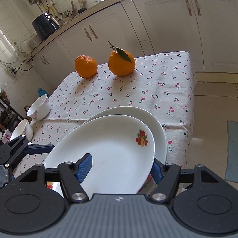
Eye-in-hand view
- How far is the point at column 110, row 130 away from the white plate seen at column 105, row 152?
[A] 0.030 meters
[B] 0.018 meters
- A
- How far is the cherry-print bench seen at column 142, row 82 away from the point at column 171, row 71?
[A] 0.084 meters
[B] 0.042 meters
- A
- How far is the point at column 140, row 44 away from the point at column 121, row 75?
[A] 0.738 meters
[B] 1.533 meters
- A
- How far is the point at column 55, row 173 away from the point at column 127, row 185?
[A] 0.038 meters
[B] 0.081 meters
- B
